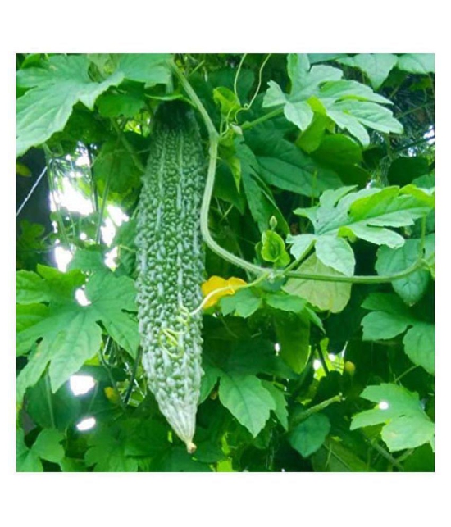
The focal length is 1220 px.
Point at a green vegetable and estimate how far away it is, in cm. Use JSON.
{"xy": [173, 266], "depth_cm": 81.9}
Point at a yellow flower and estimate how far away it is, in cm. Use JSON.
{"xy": [220, 288], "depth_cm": 84.5}
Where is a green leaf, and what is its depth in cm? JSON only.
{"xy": [334, 98], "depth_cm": 88.4}
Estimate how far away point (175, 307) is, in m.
0.805
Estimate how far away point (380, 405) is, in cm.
87.4
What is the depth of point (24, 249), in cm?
106.1
